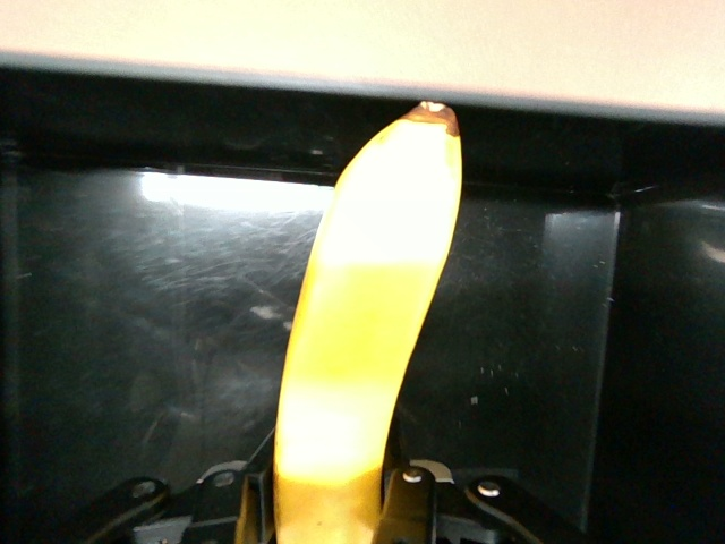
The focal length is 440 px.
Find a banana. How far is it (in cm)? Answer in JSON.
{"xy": [381, 246], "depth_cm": 10.8}
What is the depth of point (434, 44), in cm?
21.1
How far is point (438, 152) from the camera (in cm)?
10.7
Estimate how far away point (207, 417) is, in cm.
22.2
